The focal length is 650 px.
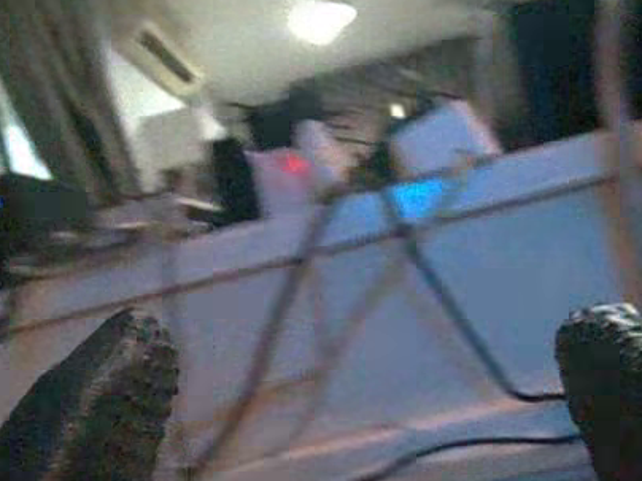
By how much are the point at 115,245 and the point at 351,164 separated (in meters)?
0.195

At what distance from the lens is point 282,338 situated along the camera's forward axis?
1.651 feet

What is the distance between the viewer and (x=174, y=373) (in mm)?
100

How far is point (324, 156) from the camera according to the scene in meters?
0.518

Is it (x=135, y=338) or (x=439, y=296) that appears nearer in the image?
(x=135, y=338)

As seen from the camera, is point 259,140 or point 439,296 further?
point 259,140

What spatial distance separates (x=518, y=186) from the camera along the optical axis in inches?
18.85

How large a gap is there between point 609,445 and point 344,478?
0.448 meters

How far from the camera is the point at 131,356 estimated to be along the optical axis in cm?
8.5

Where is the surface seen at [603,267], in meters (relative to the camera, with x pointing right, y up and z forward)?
(0.211, -0.021, 0.478)

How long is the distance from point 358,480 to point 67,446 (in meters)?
0.467

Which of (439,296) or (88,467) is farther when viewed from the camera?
(439,296)

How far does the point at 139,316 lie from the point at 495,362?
0.437 m

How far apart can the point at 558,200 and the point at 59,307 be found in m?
0.403

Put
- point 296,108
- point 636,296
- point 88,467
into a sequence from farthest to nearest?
point 296,108 → point 636,296 → point 88,467

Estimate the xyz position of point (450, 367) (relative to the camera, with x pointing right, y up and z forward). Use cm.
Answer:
(10.2, -10.0, 49.7)

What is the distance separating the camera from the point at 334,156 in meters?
0.522

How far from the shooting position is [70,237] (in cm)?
48.1

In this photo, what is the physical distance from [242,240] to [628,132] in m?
0.287

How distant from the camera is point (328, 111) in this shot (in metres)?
0.556

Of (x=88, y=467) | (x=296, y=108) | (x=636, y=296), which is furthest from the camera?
(x=296, y=108)

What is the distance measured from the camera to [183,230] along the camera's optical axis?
528mm

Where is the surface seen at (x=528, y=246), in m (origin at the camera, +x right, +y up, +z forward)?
(0.157, -0.005, 0.484)
